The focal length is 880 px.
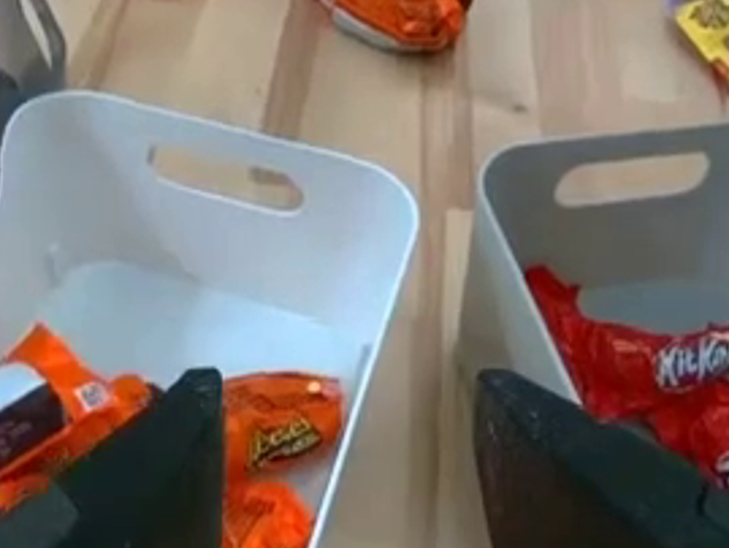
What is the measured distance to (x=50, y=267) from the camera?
31.6 centimetres

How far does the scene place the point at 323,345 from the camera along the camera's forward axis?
0.326 meters

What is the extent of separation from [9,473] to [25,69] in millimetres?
215

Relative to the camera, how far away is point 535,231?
0.321 metres

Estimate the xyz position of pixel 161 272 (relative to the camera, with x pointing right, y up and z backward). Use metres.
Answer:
(-0.079, 0.001, -0.333)

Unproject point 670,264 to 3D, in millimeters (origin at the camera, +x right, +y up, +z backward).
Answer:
(117, 4, -353)

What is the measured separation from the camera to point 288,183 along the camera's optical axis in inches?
15.08

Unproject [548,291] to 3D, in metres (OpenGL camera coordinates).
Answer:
(0.065, -0.006, -0.327)

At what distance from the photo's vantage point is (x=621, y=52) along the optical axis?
0.474m

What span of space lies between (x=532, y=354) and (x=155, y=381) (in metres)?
0.134

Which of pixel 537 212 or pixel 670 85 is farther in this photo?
pixel 670 85

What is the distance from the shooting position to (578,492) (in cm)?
8.0

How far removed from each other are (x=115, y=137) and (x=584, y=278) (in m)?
0.183

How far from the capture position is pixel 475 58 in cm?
45.7

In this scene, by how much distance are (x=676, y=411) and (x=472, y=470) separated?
0.072m

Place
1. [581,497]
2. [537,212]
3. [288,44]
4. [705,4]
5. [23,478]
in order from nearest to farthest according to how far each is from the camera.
[581,497]
[23,478]
[537,212]
[288,44]
[705,4]

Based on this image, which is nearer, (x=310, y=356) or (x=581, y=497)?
(x=581, y=497)

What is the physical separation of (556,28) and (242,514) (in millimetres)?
335

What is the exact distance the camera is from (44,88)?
29.6 centimetres

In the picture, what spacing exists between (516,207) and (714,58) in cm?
22.3

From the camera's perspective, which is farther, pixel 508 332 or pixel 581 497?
pixel 508 332

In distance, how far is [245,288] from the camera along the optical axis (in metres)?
0.330

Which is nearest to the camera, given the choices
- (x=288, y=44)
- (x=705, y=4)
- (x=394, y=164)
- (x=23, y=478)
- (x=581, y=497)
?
(x=581, y=497)
